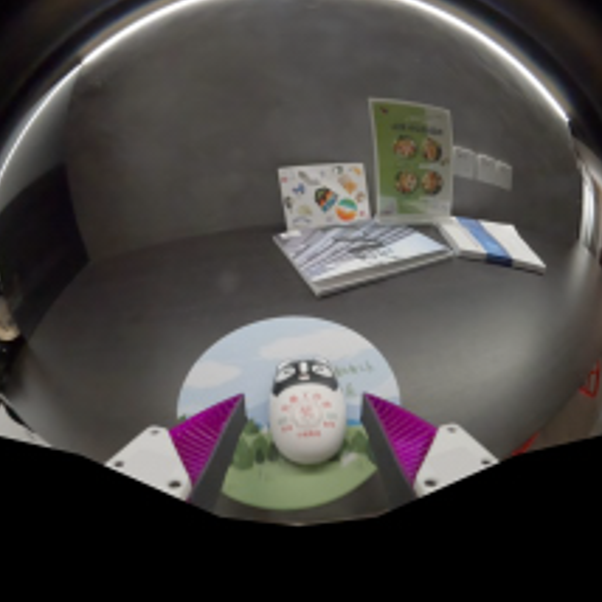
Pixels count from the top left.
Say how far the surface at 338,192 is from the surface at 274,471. 55.1 centimetres
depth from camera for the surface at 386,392 21.5 centimetres
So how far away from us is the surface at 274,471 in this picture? 16.3 centimetres
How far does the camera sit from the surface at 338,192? 53.5 centimetres
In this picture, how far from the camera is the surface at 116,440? 17.2 centimetres
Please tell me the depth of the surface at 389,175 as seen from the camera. 47.8 centimetres
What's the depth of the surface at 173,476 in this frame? 6.1 centimetres
